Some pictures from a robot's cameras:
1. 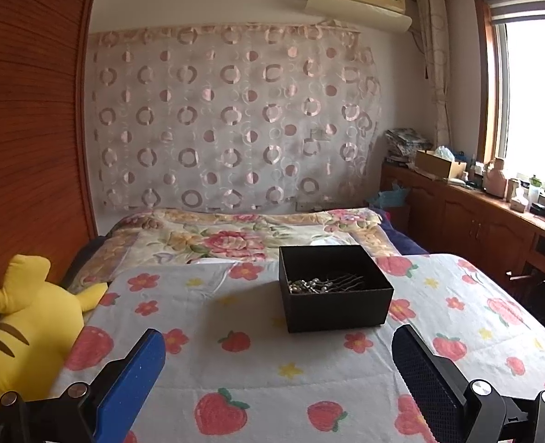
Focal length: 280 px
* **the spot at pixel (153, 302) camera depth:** 0.37 m
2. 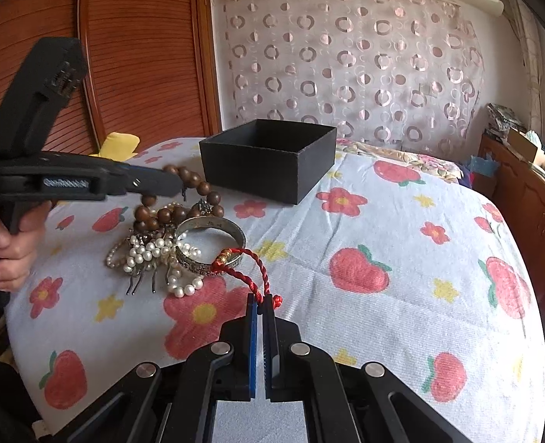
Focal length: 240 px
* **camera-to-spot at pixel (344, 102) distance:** 1.79 m
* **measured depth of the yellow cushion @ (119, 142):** 0.61 m
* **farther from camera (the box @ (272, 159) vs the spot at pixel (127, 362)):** The box @ (272, 159)
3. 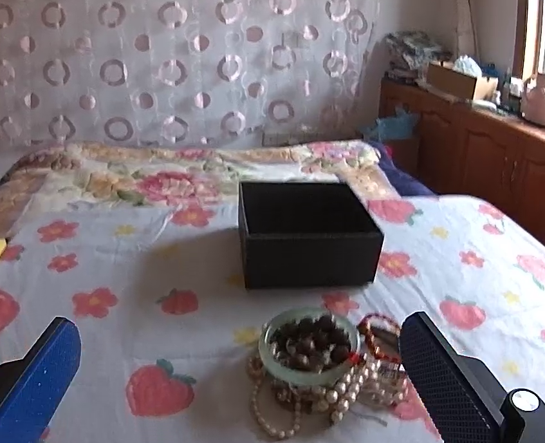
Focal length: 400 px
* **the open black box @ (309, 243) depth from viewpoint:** 0.35 m
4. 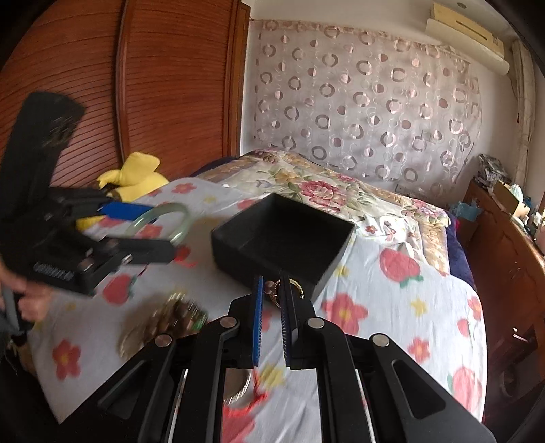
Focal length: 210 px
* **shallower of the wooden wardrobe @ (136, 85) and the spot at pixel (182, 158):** The wooden wardrobe @ (136, 85)
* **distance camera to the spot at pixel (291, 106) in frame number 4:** 1.82 m
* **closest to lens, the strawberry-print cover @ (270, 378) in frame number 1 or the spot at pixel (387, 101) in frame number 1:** The strawberry-print cover @ (270, 378) in frame number 1
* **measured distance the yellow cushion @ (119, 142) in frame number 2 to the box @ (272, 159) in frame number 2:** 0.64 m
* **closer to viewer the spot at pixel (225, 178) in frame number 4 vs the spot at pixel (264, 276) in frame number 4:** The spot at pixel (264, 276) in frame number 4
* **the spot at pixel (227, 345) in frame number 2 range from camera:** 0.08 m
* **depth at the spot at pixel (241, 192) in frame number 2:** 0.27 m
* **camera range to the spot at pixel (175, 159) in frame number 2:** 0.39 m
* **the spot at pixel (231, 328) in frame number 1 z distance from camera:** 0.33 m
